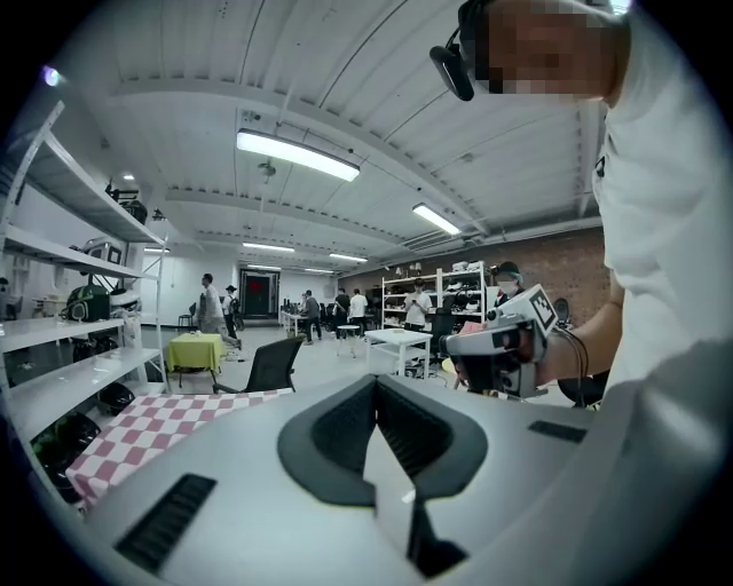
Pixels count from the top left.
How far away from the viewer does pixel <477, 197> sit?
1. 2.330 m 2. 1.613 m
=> 1
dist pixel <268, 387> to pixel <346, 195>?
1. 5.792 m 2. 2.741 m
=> 2
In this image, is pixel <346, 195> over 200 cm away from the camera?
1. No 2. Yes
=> 2
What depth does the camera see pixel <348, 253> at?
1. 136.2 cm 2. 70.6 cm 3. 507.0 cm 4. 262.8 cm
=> 3
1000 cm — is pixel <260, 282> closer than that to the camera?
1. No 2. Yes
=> 2
